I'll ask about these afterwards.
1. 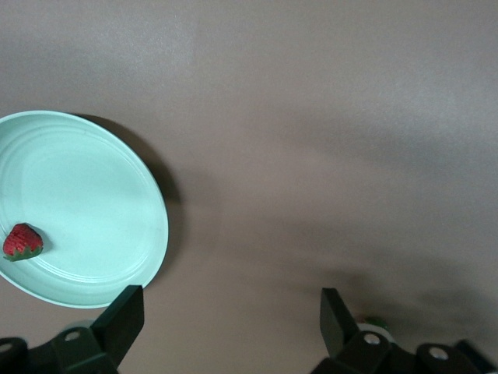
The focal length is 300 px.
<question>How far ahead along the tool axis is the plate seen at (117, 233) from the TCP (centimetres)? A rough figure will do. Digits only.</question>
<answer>14</answer>
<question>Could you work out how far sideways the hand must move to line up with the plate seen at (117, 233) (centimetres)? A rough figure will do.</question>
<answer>left 12</answer>
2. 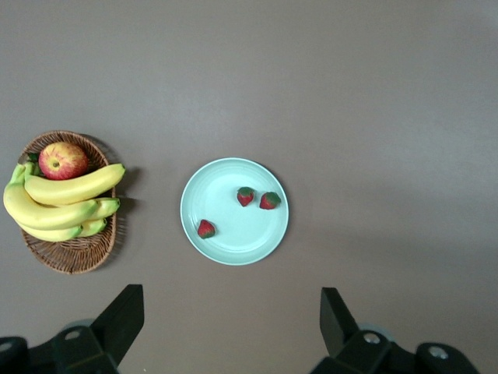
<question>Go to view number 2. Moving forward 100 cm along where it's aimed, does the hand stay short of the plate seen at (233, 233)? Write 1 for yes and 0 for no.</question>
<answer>0</answer>
